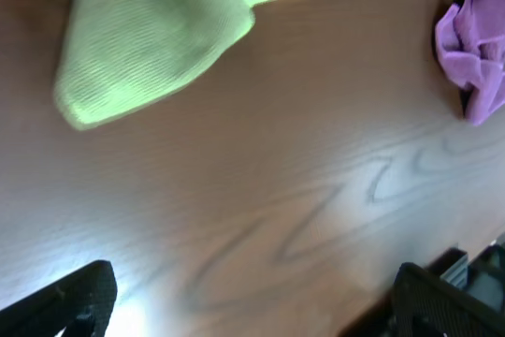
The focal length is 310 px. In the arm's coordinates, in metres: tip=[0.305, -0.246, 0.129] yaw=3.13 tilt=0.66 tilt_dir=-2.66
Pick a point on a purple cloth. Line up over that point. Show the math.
Purple cloth: at (478, 27)
Where the gripper would land: (135, 189)
Offset right in the image ≈ 0.402 m
Offset up in the image ≈ 0.165 m
Image right, in the arm's axes = (cos(yaw), sin(yaw)) = (cos(3.13), sin(3.13)) = (-1.000, 0.012)
Image up, in the arm's axes = (-sin(yaw), cos(yaw)) = (-0.012, -1.000)
Move = offset right · image right + offset up · image up = 0.402 · (-1.000, 0.012) + 0.165 · (-0.012, -1.000) = (-0.404, -0.160) m
Target = tip + move = (0.305, -0.246) + (-0.404, -0.160) = (-0.099, -0.406) m
Length of the move = √((-0.404)² + (-0.160)²) = 0.435 m
Lined up to begin with (within 0.02 m)? 0.435 ≥ 0.02, so no
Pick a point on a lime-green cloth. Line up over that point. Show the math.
Lime-green cloth: at (143, 45)
Where the gripper would land: (135, 189)
Offset right in the image ≈ 0.002 m
Offset up in the image ≈ 0.091 m
Image right, in the arm's axes = (cos(yaw), sin(yaw)) = (cos(3.13), sin(3.13)) = (-1.000, 0.012)
Image up, in the arm's axes = (-sin(yaw), cos(yaw)) = (-0.012, -1.000)
Move = offset right · image right + offset up · image up = 0.002 · (-1.000, 0.012) + 0.091 · (-0.012, -1.000) = (-0.003, -0.091) m
Target = tip + move = (0.305, -0.246) + (-0.003, -0.091) = (0.302, -0.337) m
Length of the move = √((-0.003)² + (-0.091)²) = 0.091 m
Lined up to begin with (within 0.02 m)? 0.091 ≥ 0.02, so no
